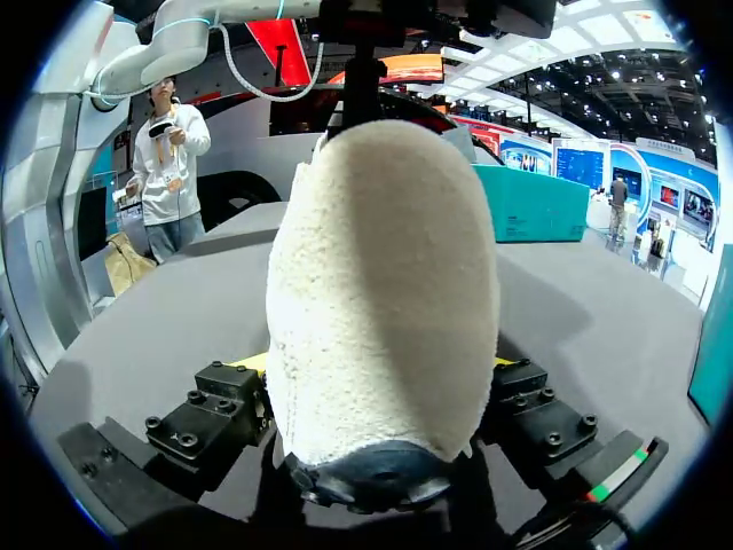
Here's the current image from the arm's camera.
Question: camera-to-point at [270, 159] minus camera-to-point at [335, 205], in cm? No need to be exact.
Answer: 221 cm

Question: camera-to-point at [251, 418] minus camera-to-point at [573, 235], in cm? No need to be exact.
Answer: -36 cm

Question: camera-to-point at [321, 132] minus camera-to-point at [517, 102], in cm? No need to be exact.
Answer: -266 cm

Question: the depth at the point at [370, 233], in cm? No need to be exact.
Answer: 5 cm

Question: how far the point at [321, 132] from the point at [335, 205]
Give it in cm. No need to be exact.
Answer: 269 cm

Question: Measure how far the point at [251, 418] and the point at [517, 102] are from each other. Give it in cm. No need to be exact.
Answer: 803 cm

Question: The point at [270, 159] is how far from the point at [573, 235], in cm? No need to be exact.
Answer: 262 cm

